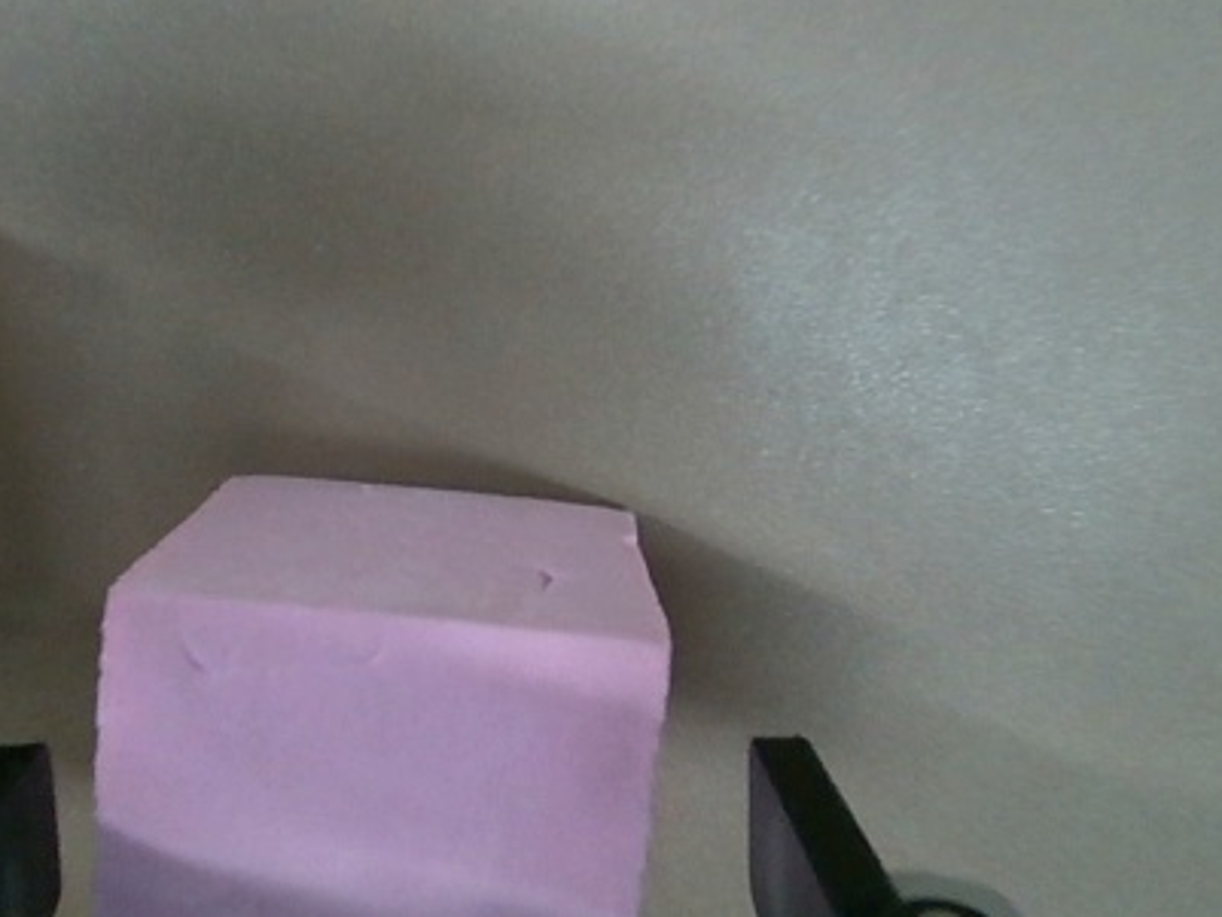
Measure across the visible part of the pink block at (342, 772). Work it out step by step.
Physical span: about 6.1 cm
Endpoints: (99, 761), (650, 788)
Span in pixels = sqrt((650 - 99)^2 + (788 - 761)^2) = 552 px
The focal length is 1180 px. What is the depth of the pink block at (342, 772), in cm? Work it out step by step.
Distance = focal length * physical span / span in pixels = 1180 * 6.1 / 552 = 13.0 cm
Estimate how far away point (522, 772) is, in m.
0.128
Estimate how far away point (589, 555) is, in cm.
16.0
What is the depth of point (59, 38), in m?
0.187
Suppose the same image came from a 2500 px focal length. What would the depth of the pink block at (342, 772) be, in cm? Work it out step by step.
Distance = focal length * physical span / span in pixels = 2500 * 6.1 / 552 = 27.6 cm
